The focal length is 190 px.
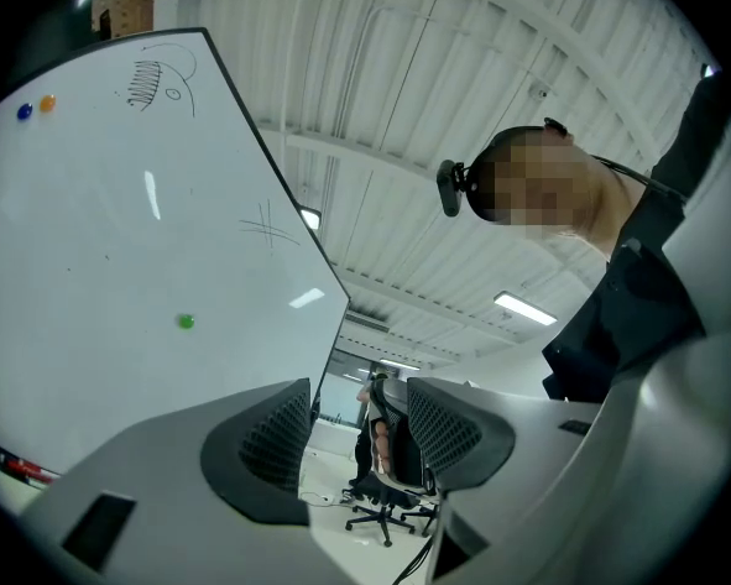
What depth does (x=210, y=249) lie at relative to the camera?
32.5 centimetres

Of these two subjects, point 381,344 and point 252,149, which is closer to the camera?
point 252,149

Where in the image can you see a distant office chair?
(382, 497)

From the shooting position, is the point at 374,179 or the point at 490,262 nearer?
the point at 374,179

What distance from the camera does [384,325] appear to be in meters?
3.69

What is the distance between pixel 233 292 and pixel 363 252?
6.692 ft

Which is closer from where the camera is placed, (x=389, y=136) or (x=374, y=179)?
(x=389, y=136)

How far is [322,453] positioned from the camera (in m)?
3.38

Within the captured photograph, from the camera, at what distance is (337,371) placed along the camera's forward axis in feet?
13.23

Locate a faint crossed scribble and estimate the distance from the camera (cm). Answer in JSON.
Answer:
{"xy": [267, 228], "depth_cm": 46.5}

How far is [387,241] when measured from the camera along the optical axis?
2087 mm

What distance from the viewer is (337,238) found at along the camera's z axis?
2.22 m

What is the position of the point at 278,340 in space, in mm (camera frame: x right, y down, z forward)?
(-262, 148, 530)

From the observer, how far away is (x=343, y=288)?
894 mm

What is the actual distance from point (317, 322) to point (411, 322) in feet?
9.87

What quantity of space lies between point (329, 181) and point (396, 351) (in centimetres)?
402.3

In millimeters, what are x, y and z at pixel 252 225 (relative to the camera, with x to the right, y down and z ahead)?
(-288, -170, 418)

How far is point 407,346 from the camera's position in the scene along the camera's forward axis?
4.20 metres

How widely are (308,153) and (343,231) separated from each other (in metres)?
0.93
